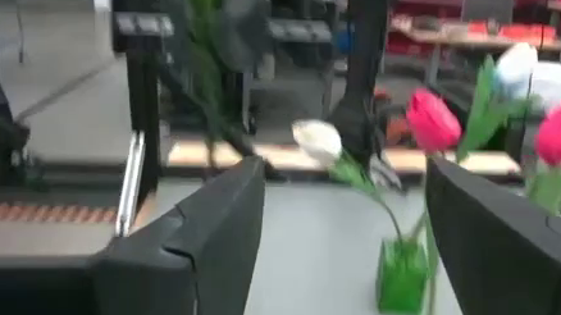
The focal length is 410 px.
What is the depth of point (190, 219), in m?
0.07
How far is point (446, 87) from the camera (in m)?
2.62
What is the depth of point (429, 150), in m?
0.30
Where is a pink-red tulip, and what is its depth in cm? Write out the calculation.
Location: (433, 122)
Edge pixels: (416, 90), (445, 148)
Apparent size = √((445 − 416)² + (148 − 90)²) = 65 px
Real size ≈ 4.7 cm
Distance = focal length × real size ÷ apparent size = 410 × 4.7 ÷ 65 = 29.6 cm
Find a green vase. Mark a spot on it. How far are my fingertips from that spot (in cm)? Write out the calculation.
Where the fingertips would meet: pixel (346, 171), depth ≈ 10.9 cm
Green vase: pixel (401, 263), depth ≈ 47.9 cm
Forward = object depth − fingertip depth = 47.9 − 10.9 = 37.0 cm
Right of the fingertips ≈ 10.0 cm
Down from the fingertips ≈ 17.1 cm
Straight-line distance = √(forward² + right² + down²) = √(37.0² + 10.0² + 17.1²) = 42.0 cm
